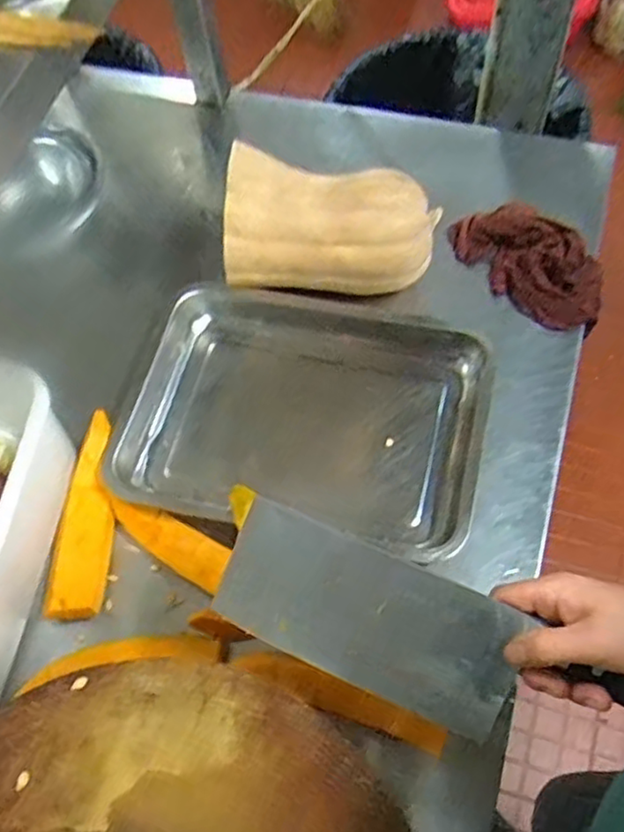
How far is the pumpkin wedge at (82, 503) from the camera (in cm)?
64.3
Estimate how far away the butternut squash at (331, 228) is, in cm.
67.5
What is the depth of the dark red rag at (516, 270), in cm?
73.7
